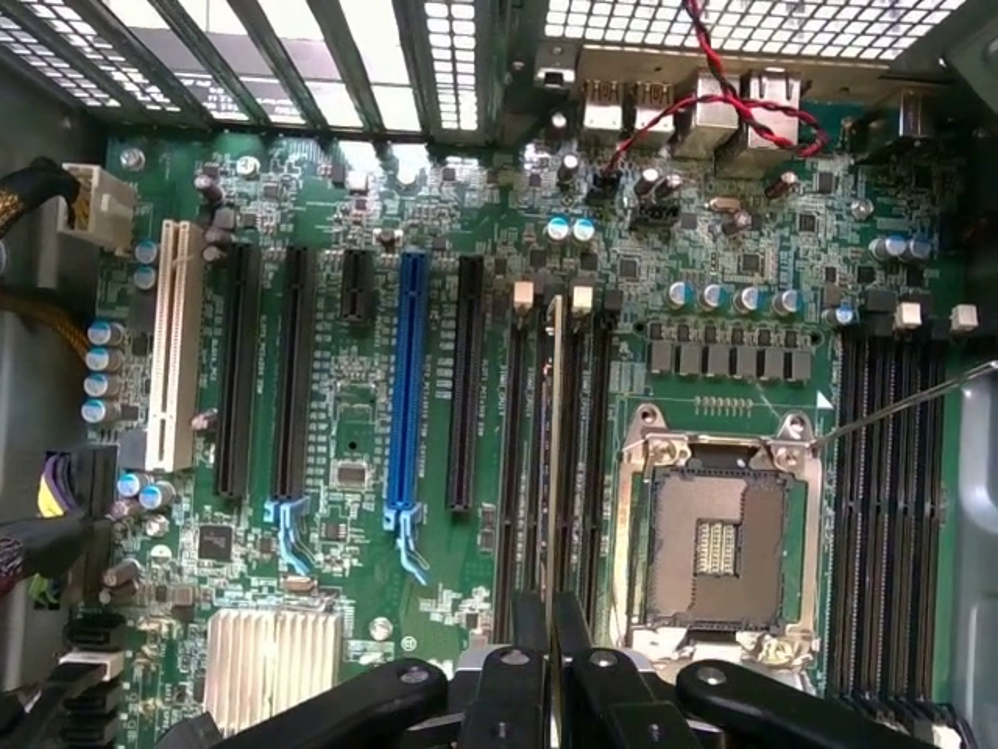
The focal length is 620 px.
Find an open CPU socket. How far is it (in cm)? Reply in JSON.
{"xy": [716, 539], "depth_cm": 22.5}
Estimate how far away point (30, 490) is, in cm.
20.2
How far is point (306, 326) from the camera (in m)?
0.221
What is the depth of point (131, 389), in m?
0.219
